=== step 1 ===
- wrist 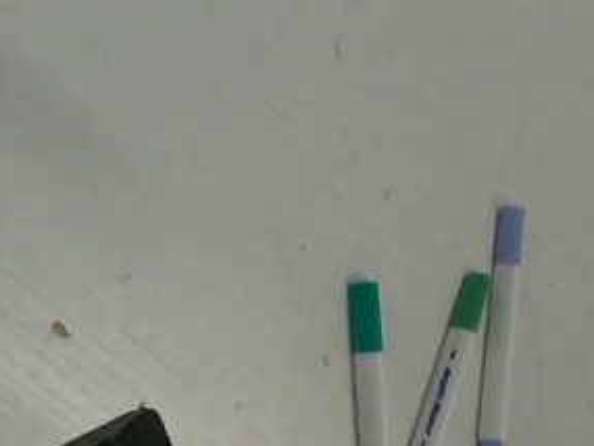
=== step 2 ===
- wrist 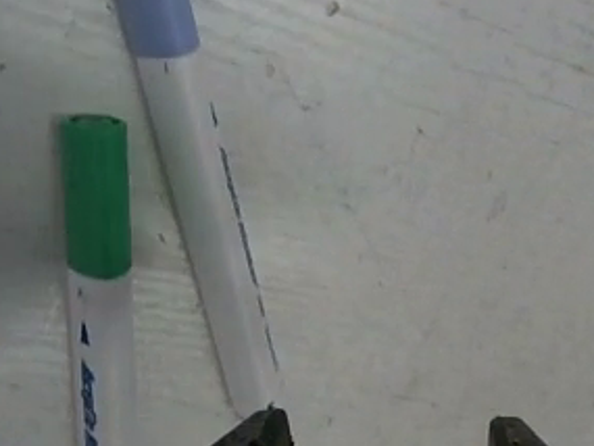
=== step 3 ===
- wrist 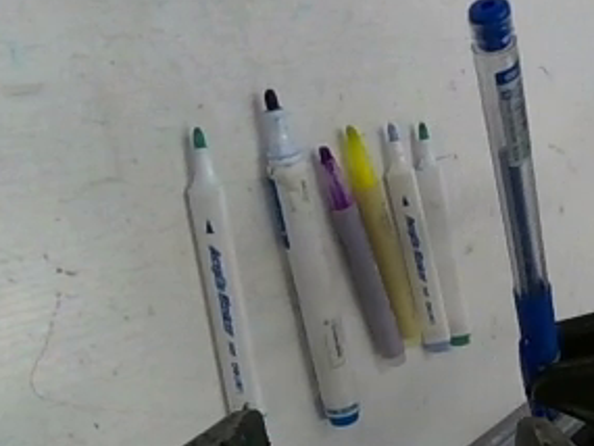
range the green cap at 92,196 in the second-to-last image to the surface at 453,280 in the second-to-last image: 99 millimetres
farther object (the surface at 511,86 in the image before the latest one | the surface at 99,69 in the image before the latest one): The surface at 511,86 in the image before the latest one
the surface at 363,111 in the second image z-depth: 193 millimetres
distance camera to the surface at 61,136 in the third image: 262 millimetres
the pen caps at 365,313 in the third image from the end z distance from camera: 344 millimetres
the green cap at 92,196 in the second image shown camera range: 167 millimetres
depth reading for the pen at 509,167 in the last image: 184 millimetres
